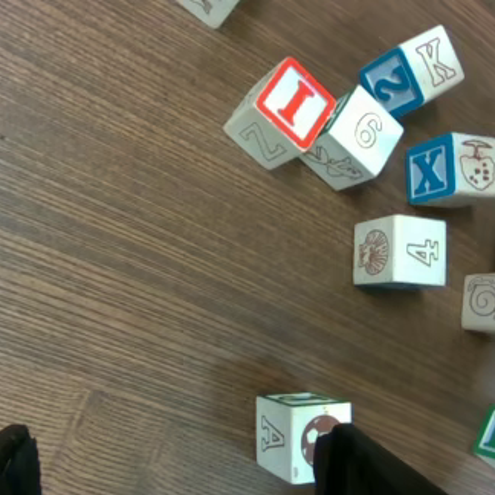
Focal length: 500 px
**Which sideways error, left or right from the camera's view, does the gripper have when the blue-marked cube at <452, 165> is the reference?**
left

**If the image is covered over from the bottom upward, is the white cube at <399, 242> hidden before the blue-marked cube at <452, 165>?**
yes

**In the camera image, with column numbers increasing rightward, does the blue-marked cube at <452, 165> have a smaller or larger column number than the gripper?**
larger

